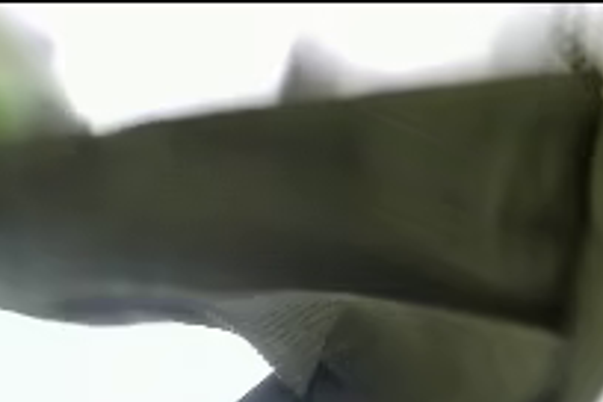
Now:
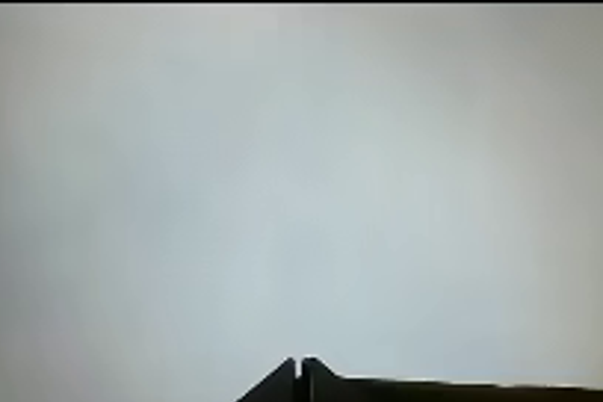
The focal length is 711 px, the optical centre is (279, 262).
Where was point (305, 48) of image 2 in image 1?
out of view
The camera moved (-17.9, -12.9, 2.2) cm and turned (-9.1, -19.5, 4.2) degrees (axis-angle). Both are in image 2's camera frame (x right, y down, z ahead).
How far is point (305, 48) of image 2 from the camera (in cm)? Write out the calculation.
In image 1: out of view, so can't triangulate
Depth by eye ≈ 28.0 cm
